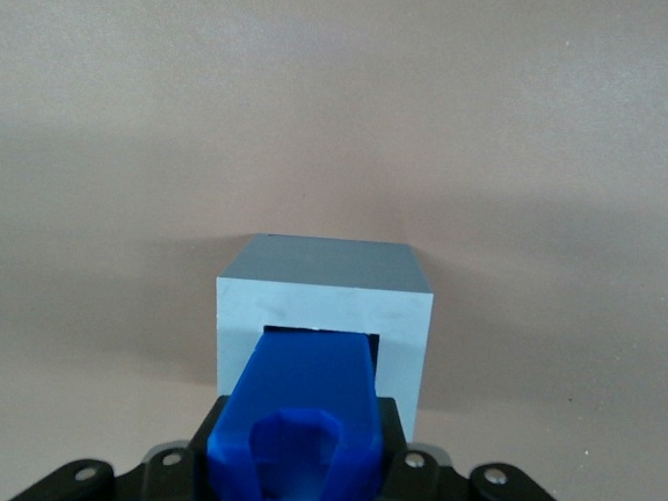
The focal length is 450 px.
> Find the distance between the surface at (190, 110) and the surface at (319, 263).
around 11.2 centimeters
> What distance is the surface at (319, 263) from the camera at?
around 21.3 centimeters
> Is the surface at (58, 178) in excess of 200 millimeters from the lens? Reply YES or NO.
YES
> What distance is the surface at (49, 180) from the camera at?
around 25.3 centimeters
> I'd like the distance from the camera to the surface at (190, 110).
around 24.2 centimeters
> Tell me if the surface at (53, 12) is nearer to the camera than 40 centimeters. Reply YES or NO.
YES
